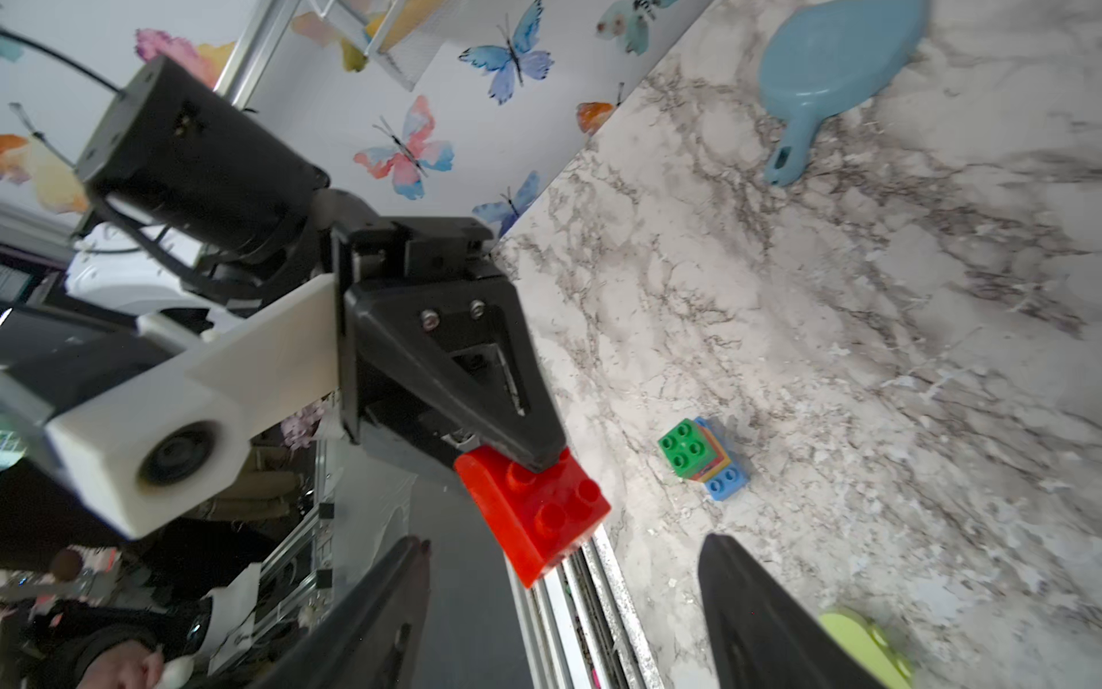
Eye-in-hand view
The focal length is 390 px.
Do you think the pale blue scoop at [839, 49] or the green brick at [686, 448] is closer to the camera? The green brick.
